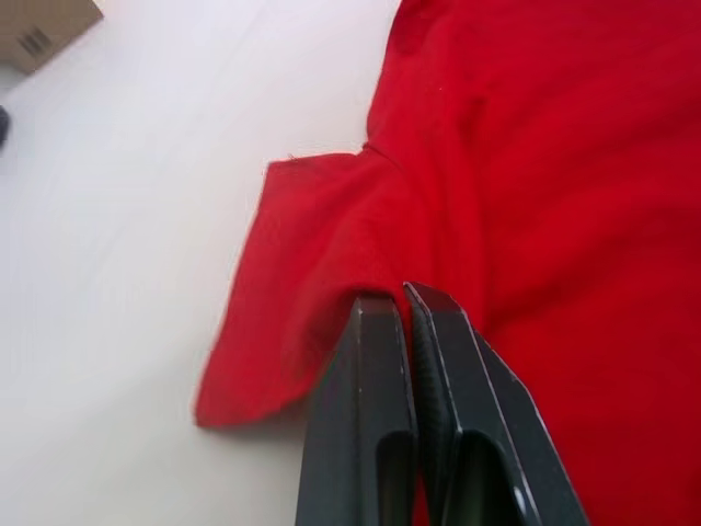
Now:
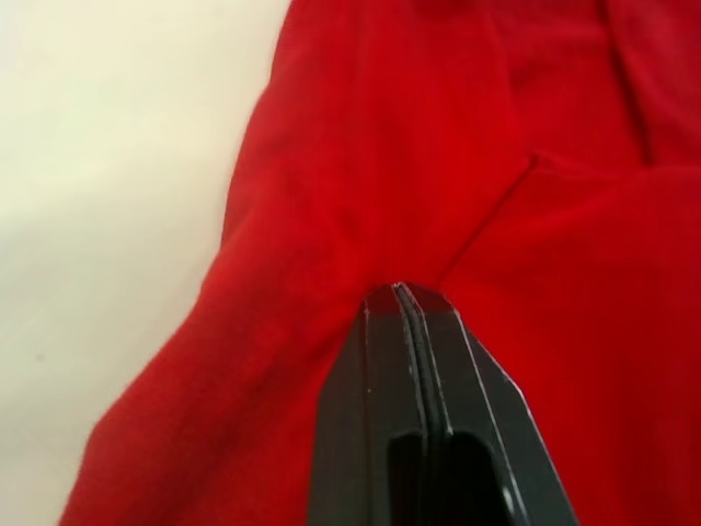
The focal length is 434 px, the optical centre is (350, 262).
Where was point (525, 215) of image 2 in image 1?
out of view
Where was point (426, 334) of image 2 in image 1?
on the gripper
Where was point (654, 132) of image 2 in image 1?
out of view
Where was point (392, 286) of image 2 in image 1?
moved
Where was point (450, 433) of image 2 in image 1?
on the gripper
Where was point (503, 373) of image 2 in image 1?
on the gripper
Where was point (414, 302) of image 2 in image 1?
on the gripper
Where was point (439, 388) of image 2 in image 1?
on the gripper
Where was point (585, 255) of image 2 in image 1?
out of view
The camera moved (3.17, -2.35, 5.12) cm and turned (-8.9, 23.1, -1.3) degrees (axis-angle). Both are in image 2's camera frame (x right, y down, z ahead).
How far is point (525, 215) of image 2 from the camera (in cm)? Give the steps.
In image 1: out of view, so can't triangulate
Depth ≈ 10.7 cm
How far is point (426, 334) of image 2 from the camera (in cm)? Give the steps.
In image 1: it moves with the camera, so can't triangulate
Depth ≈ 6.9 cm
